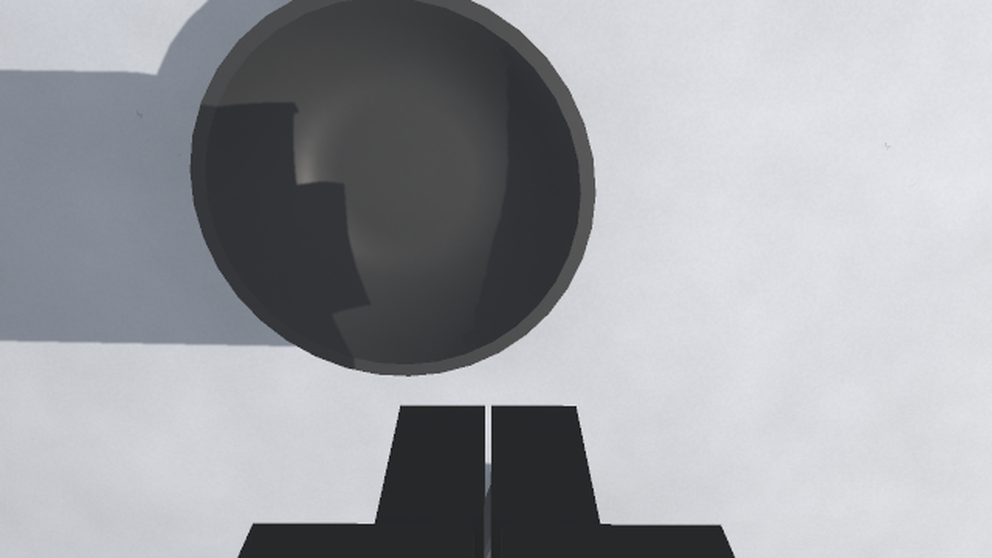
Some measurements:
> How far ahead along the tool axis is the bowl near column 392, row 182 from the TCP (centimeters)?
7.1cm.
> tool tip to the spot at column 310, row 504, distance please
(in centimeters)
11.7cm.
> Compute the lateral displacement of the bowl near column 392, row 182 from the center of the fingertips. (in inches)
Left by 0.9in.
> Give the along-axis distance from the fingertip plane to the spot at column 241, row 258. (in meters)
0.053m.
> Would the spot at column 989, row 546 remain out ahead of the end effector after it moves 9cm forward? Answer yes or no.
No.
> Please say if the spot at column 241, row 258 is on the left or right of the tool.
Left.
